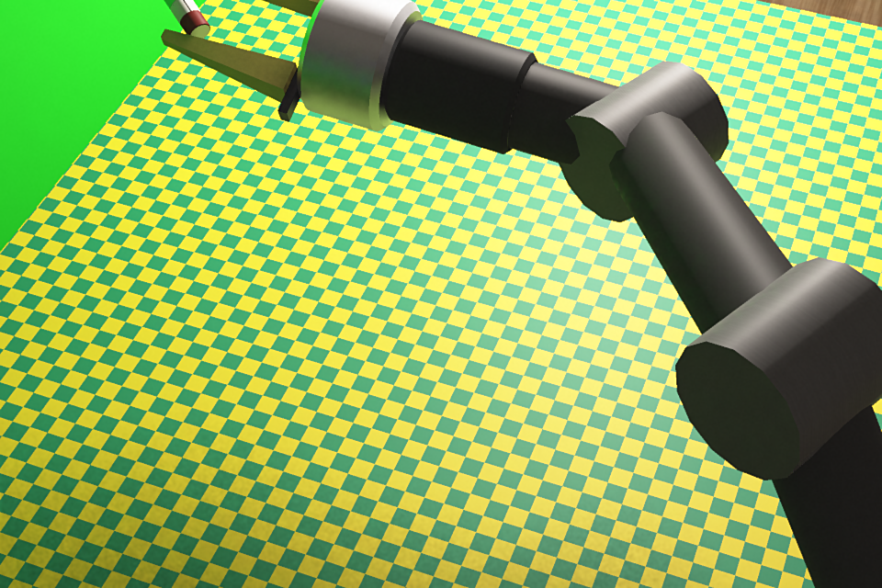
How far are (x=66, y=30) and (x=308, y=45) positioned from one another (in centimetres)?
28.4

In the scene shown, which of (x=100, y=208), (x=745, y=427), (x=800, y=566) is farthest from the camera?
(x=100, y=208)

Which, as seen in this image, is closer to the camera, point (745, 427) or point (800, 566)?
point (745, 427)

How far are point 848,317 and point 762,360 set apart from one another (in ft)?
0.149

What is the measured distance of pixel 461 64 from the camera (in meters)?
0.840

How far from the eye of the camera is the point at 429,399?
96.1 cm

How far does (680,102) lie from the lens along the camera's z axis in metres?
0.825

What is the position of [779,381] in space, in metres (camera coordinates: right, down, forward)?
(0.130, 0.034, 0.588)

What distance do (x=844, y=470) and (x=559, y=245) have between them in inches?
18.00

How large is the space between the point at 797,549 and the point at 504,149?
0.287 meters

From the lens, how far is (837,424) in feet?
1.993

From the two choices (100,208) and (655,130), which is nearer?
(655,130)

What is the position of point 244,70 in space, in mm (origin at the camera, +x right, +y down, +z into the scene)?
(-112, -128, 873)

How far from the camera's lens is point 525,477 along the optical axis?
3.018ft

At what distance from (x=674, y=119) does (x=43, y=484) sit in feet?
1.410

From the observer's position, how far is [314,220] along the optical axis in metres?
1.072

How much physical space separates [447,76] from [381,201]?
25.6 cm

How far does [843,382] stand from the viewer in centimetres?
60.2

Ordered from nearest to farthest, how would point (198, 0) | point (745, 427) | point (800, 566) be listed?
1. point (745, 427)
2. point (800, 566)
3. point (198, 0)

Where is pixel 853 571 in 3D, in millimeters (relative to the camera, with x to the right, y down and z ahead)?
(171, 115, 634)

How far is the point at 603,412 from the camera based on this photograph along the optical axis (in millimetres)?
954

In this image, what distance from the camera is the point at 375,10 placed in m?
0.848
